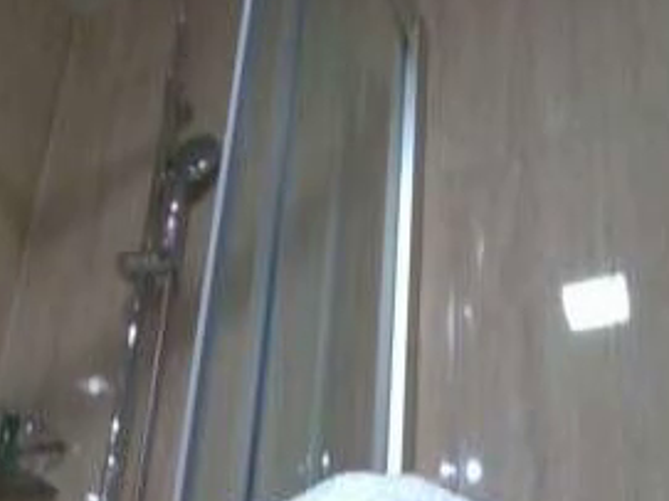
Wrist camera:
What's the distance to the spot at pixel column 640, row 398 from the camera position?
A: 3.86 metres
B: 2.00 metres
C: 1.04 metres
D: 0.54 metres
C: 1.04 metres
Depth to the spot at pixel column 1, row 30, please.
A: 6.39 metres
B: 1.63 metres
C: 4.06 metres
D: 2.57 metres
B: 1.63 metres
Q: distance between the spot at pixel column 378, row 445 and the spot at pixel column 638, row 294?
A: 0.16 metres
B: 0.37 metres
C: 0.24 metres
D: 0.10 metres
B: 0.37 metres
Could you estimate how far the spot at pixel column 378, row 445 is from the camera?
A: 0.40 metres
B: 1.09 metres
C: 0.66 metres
B: 1.09 metres
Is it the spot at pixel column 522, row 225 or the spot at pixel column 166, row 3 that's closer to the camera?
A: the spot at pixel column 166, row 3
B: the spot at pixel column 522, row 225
B: the spot at pixel column 522, row 225
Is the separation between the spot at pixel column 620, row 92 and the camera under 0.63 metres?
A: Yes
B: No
B: No
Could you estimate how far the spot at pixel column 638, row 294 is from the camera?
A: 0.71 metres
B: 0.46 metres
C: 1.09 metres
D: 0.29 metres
C: 1.09 metres
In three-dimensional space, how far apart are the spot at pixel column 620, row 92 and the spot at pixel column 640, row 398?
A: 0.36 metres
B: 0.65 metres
A: 0.36 metres
